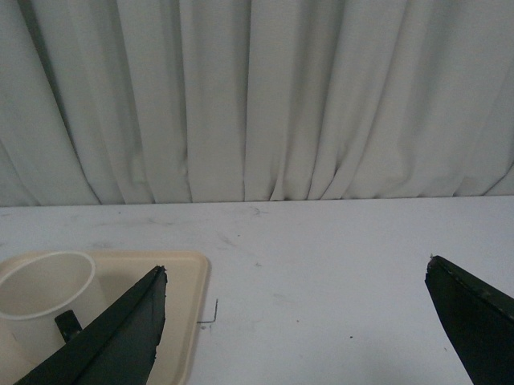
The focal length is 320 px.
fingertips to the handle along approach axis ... 12.1cm
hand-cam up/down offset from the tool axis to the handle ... down: 18.6cm
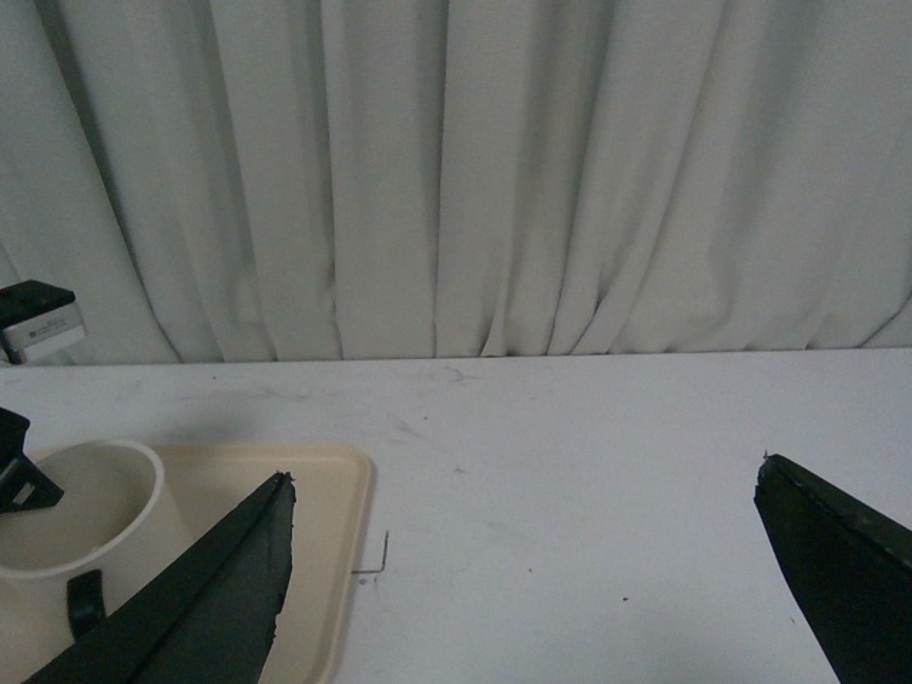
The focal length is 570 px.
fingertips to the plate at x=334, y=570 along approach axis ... 18.6cm
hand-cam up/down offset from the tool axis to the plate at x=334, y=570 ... down: 25.9cm
